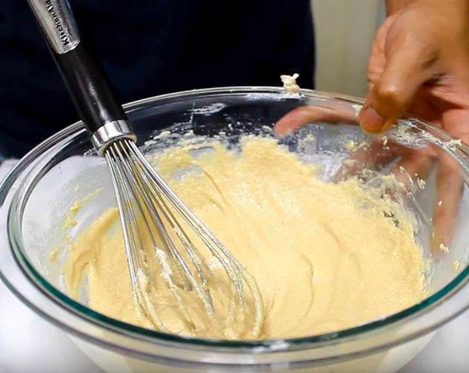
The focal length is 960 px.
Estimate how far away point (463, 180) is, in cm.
58.3
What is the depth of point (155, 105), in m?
0.662
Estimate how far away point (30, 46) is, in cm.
72.9
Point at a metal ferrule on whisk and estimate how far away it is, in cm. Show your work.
Position in the image: (112, 135)
Edges: (92, 142), (131, 126)
Span in pixels = √((131 - 92)² + (142 - 126)²) = 42 px
Physical span ≈ 2.5 cm
Depth = focal length × physical span / span in pixels = 960 × 2.5 / 42 = 57.1 cm
